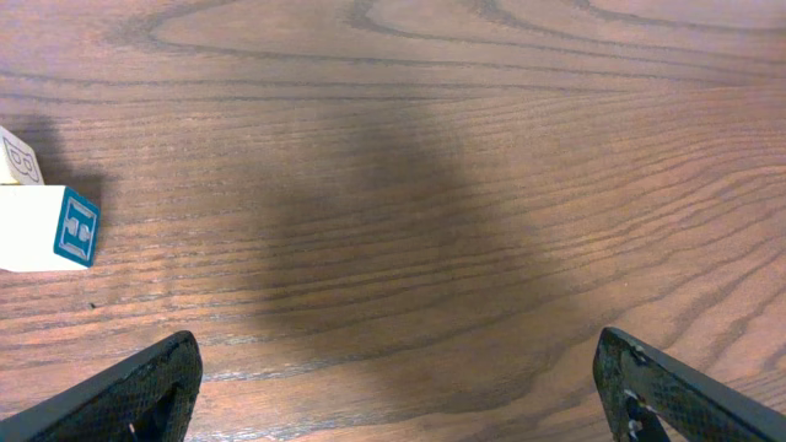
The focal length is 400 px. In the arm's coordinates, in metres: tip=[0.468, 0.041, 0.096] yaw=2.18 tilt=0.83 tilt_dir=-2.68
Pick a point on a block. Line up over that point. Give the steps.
Block: pixel (50, 219)
Going straight down, the gripper lands at: (354, 374)
Gap right in the image ~ -0.129 m
Gap up in the image ~ 0.056 m
Image right, in the arm's axes = (cos(yaw), sin(yaw)) = (cos(2.18), sin(2.18)) = (-0.572, 0.820)
Image up, in the arm's axes = (-sin(yaw), cos(yaw)) = (-0.820, -0.572)
Move = gap right * image right + gap up * image up = -0.129 * (-0.572, 0.820) + 0.056 * (-0.820, -0.572) = (0.028, -0.138) m
New position = tip + move = (0.468, 0.041) + (0.028, -0.138) = (0.496, -0.097) m
Distance to move = sqrt(0.028**2 + (-0.138)**2) = 0.141 m
Lined up before moving (within 0.02 m)? 0.141 >= 0.02, so no
